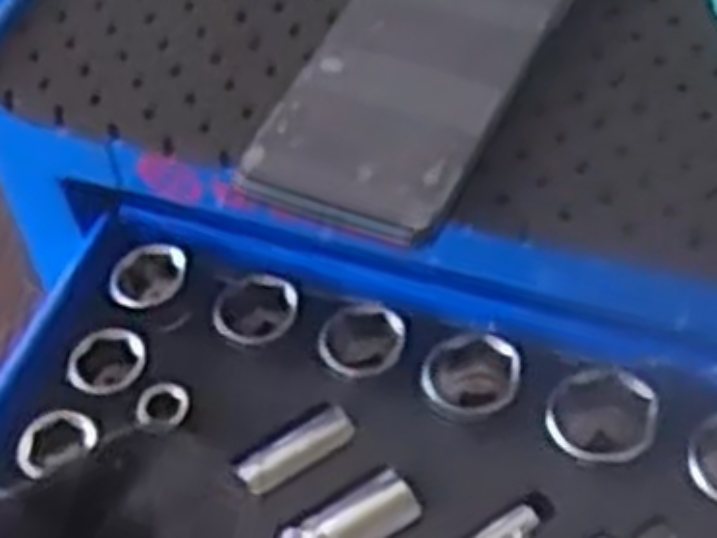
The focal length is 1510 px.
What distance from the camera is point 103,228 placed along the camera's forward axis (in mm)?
596

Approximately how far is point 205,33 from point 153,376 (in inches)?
5.07

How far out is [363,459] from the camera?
21.28 inches

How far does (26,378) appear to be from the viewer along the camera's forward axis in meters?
0.562

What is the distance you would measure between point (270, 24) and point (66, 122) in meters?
0.084

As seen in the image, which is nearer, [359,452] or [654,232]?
[654,232]

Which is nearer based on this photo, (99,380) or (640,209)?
(640,209)

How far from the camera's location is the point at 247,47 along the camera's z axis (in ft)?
1.847

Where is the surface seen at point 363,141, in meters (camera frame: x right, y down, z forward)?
(0.002, -0.043, 0.516)

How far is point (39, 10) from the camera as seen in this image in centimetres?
57.7

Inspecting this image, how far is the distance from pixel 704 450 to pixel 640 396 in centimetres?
3.0

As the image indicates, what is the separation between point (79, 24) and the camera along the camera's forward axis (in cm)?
57.2

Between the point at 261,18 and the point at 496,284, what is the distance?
0.134 metres

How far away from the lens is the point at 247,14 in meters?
0.573

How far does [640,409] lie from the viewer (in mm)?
531

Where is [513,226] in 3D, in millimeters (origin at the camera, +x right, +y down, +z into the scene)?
(52, -14, 502)

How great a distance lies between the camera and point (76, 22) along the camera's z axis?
57.3 cm

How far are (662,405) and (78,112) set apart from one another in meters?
0.233

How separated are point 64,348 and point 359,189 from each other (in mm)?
139

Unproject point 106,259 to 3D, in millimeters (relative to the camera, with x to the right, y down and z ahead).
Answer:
(-96, -4, 589)

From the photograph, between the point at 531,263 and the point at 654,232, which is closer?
the point at 654,232
